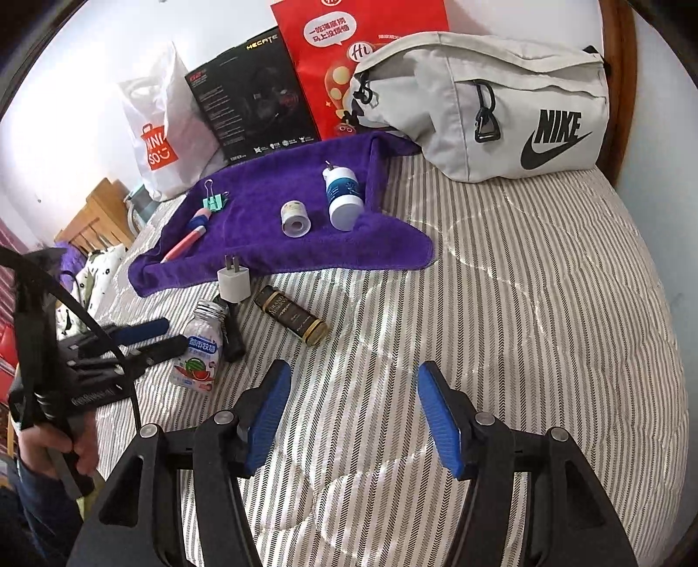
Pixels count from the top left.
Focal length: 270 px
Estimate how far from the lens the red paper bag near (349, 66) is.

26.8 centimeters.

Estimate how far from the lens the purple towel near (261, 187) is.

36.6 centimeters.

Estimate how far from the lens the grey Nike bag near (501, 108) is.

18.8 centimeters.

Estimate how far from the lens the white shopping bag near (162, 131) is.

32.9 centimeters.

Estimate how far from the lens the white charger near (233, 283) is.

23.6 centimeters.

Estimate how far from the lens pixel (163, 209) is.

48.0 centimeters.

